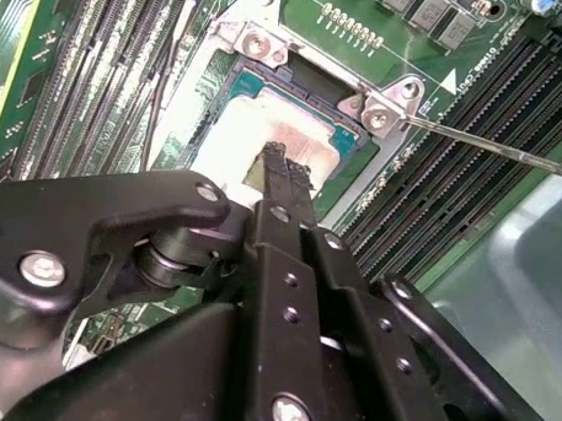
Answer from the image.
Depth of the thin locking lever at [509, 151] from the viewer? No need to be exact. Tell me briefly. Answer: 121 millimeters, roughly.
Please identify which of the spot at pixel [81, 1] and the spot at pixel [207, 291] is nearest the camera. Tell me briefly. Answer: That's the spot at pixel [207, 291].
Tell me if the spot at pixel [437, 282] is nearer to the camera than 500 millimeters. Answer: Yes.
